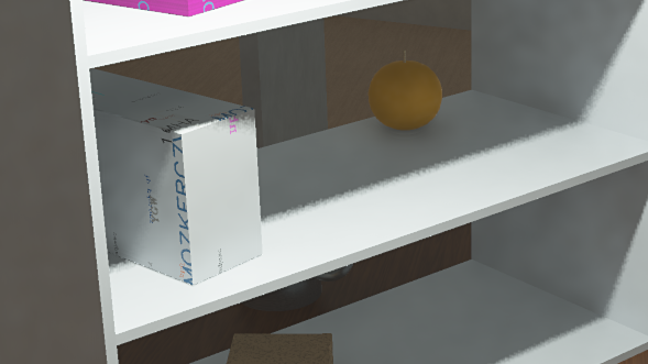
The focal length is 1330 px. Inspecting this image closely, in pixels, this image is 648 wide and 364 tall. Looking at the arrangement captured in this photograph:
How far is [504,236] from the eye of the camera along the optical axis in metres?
1.23

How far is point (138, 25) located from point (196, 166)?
0.10 metres

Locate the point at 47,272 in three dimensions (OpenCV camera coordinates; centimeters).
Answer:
(-17.1, 5.6, 82.0)

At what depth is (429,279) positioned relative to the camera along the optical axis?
1.24m

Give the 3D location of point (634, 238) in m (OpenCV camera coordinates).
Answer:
(0.256, 0.046, 1.105)

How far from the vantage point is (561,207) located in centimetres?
116.4

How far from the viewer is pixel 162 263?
0.85 m

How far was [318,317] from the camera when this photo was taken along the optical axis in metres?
1.17

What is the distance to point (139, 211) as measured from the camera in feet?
2.81

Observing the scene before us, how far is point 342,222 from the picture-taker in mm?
929

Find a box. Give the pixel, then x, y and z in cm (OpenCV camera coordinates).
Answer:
(176, 177), at (-9.1, -0.3, 81.8)

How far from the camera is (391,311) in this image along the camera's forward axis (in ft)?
3.87
